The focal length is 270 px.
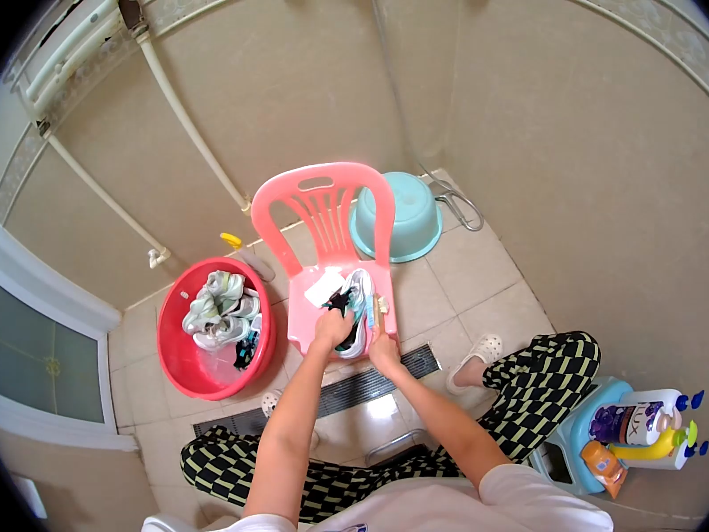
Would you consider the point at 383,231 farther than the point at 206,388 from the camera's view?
No

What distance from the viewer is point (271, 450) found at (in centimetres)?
29.9

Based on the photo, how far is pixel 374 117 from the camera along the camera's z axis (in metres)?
0.860

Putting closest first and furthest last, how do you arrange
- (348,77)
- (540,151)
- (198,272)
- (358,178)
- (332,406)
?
1. (358,178)
2. (540,151)
3. (348,77)
4. (332,406)
5. (198,272)

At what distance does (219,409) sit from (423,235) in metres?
1.034

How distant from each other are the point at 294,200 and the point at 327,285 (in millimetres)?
256

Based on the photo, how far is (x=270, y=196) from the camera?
53.3cm

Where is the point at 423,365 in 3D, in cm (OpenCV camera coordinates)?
(22.9, 33.7, 85.9)

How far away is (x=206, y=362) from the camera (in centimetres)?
94.3

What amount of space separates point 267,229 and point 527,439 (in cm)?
69.9

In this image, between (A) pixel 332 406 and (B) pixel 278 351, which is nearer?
(A) pixel 332 406

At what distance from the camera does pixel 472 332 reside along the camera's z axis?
0.864 metres

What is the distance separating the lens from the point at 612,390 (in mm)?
397

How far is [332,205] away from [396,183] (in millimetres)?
451

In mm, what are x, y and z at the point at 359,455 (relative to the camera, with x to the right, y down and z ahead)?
(5, 613, 734)

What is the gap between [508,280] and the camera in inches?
36.46

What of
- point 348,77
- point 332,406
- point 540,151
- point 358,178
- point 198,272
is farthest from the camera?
point 198,272

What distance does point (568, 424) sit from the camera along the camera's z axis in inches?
17.18

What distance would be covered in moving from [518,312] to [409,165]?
2.440ft

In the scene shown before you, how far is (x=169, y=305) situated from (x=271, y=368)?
0.515m

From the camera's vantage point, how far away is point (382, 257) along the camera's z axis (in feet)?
2.268

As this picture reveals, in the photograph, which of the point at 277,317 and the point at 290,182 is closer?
the point at 290,182

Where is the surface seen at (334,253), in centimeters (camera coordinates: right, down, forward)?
(-5.3, -3.4, 72.6)
